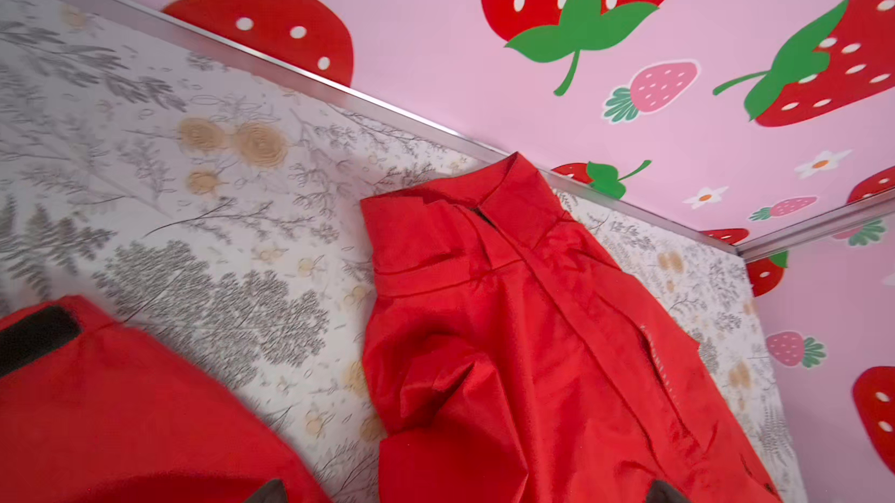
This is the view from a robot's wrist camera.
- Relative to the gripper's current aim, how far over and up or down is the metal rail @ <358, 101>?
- left 115 millimeters and up 76 millimeters
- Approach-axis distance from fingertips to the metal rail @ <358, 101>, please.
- 334 millimeters
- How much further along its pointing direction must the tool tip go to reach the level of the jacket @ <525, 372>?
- 172 millimeters
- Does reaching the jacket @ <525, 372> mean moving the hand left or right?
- right
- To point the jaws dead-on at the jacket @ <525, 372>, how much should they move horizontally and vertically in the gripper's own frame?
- right 42 millimeters and down 108 millimeters
